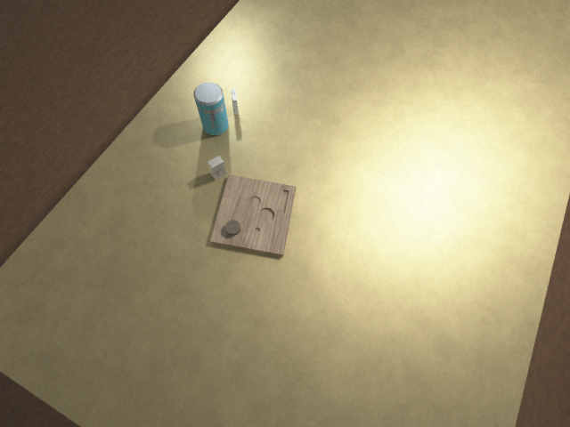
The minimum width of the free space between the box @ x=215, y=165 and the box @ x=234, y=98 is 16.1 cm.
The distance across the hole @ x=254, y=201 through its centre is 2.8 cm.
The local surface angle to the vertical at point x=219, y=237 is 90 deg.
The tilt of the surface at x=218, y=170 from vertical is 1 deg.
